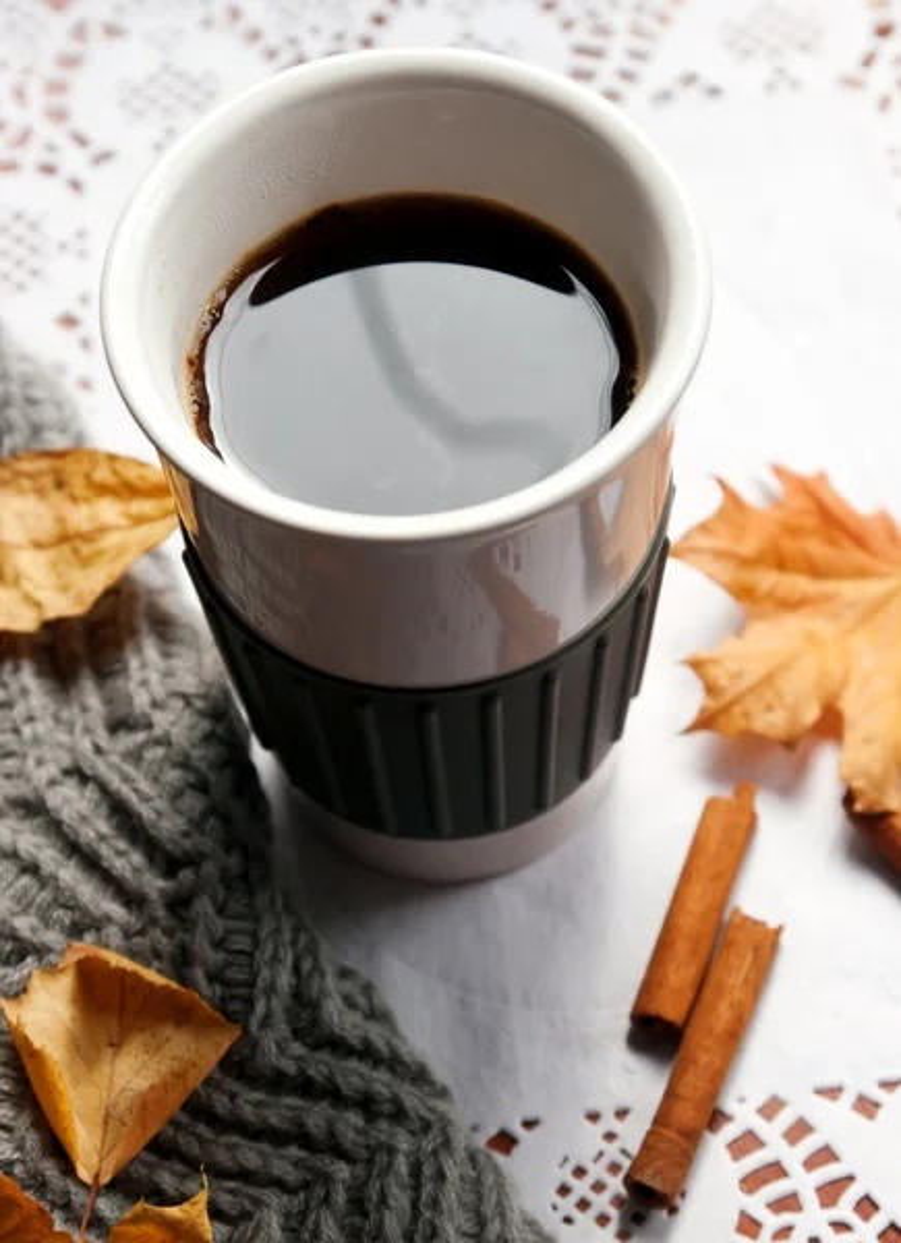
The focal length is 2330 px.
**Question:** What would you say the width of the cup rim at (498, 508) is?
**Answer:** roughly 9.4 cm

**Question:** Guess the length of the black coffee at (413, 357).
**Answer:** roughly 7.4 cm

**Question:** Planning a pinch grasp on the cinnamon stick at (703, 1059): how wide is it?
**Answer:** roughly 0.9 cm

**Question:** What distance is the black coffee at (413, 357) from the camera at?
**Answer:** roughly 38.8 cm

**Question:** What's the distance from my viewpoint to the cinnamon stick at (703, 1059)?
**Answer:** roughly 42.2 cm

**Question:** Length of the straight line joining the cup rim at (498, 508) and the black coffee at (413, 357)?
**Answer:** roughly 5.3 cm

